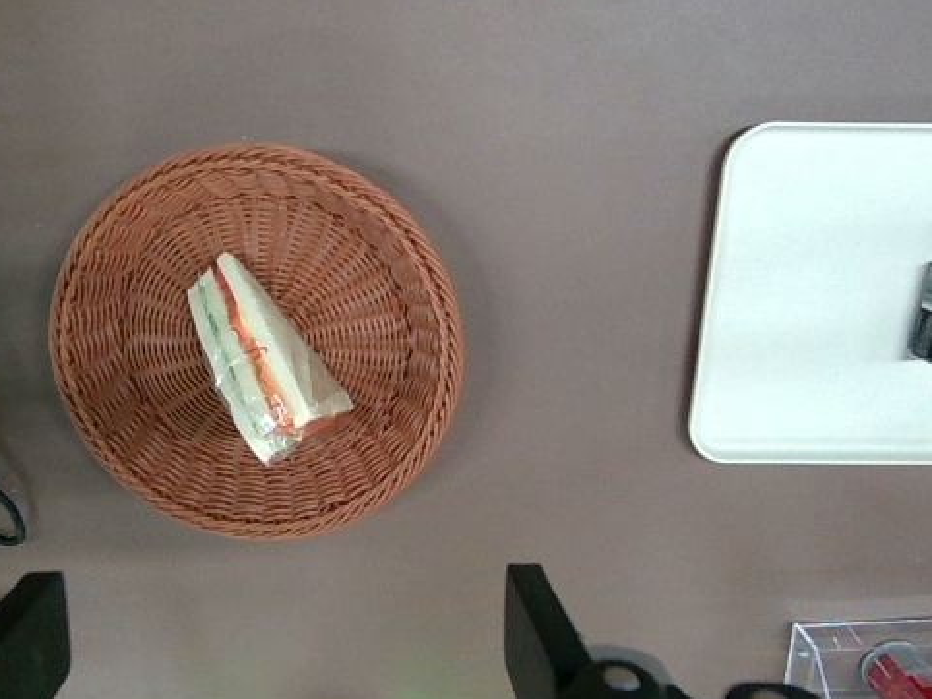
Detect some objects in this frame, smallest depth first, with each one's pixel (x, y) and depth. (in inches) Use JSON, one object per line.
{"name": "wrapped sandwich", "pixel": [276, 390], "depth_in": 18.7}
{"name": "round wicker basket", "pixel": [367, 287], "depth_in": 21.8}

